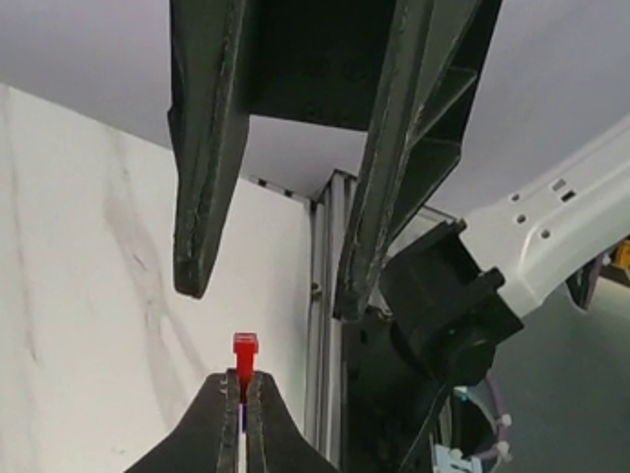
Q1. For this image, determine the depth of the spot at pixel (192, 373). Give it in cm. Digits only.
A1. 49.2

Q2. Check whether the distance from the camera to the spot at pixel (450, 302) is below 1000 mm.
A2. Yes.

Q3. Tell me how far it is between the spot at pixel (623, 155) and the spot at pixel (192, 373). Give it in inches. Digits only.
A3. 12.1

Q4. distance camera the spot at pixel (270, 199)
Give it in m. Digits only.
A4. 0.702

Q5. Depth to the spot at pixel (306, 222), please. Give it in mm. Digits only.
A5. 700

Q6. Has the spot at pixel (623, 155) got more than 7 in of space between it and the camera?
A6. Yes.

